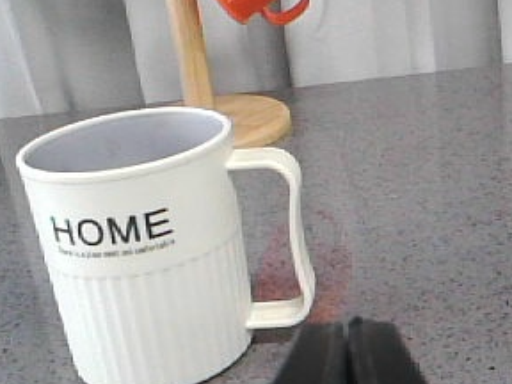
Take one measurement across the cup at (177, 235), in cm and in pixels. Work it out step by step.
Actual size ≈ 11.7 cm
Edges: (142, 111), (217, 373)
Apparent size = √((217 - 142)² + (373 - 111)²) = 273 px
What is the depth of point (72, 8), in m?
0.756
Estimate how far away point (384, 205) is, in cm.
49.8
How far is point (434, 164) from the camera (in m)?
0.549
